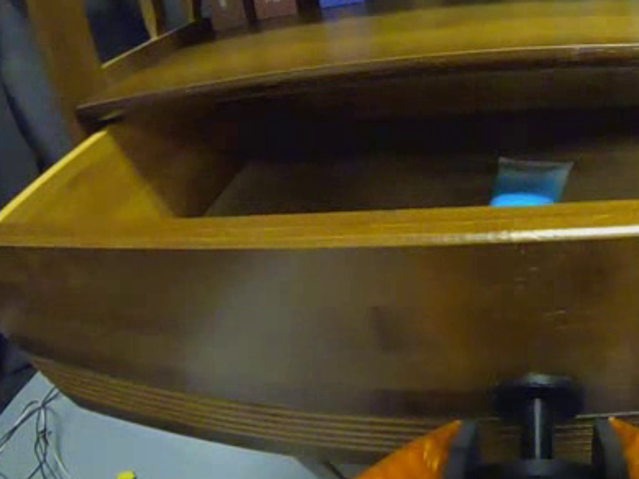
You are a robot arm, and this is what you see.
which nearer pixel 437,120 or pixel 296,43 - pixel 296,43
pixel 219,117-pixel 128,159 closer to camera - pixel 128,159
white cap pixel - no white cap in this image
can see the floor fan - false
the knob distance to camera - 12.3 cm
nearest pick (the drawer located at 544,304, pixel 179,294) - the drawer located at 544,304
